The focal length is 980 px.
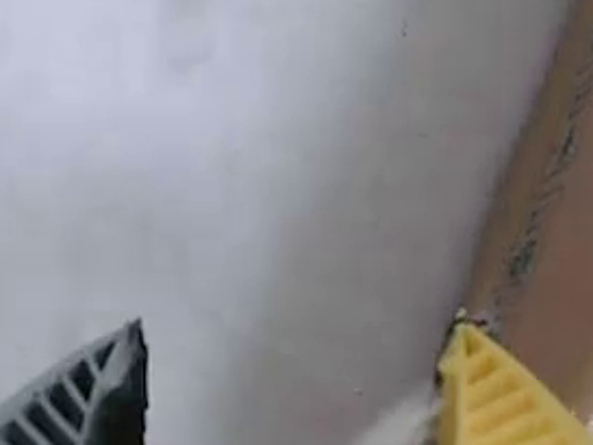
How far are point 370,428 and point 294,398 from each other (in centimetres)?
1.5

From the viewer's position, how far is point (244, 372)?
17.2 cm

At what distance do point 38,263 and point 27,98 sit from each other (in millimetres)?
31

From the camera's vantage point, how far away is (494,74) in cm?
19.5

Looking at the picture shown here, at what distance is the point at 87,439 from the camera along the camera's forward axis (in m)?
0.108

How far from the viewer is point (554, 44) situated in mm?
198

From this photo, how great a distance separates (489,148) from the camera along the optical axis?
0.191 metres

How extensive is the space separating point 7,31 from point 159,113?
1.26 inches

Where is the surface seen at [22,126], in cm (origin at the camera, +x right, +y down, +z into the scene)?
(-4.9, -1.7, 17.4)

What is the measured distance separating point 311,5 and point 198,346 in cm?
7.0

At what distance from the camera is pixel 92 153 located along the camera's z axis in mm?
176

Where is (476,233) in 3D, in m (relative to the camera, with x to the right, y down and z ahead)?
(0.034, 0.002, 0.187)

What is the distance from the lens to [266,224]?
17.9 centimetres

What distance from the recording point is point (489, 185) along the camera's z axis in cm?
19.0

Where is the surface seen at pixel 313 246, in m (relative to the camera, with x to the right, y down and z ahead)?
(0.003, 0.004, 0.180)

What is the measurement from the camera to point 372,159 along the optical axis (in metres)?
0.186

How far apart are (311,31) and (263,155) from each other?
27mm
